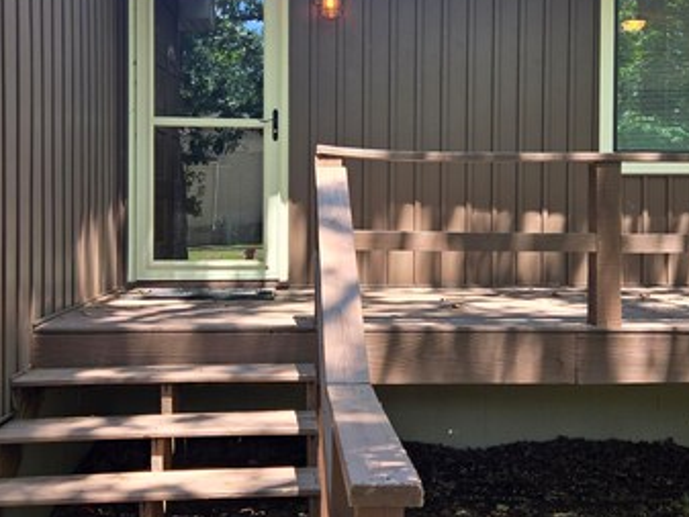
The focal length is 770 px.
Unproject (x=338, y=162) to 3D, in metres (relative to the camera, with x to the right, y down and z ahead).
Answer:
(-0.02, -0.38, 3.05)

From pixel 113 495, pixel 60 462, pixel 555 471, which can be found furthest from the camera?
pixel 555 471

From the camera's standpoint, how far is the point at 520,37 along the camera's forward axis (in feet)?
15.1

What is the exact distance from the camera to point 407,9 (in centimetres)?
457

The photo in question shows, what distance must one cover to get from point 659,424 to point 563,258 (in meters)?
1.11

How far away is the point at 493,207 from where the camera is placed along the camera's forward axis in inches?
184

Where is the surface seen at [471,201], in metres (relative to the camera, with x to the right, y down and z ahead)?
(0.78, -0.35, 4.66)

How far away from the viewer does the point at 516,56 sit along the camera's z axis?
4.62m

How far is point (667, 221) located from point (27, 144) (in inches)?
143

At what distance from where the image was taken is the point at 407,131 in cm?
462

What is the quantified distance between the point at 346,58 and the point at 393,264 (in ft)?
4.16

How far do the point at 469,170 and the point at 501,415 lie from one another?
147 cm

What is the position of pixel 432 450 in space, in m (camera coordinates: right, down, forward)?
(0.51, 1.10, 4.45)

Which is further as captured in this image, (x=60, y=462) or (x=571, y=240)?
(x=60, y=462)

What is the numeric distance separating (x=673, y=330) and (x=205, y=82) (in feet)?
9.61

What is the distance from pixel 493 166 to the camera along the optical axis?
181 inches

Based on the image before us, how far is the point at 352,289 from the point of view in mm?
2435

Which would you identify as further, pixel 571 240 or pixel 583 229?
pixel 583 229

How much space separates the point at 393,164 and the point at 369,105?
0.38m

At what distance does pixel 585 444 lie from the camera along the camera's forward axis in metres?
4.45

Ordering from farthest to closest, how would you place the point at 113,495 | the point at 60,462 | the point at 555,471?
the point at 555,471
the point at 60,462
the point at 113,495

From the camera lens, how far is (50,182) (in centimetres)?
332

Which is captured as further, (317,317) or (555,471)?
(555,471)
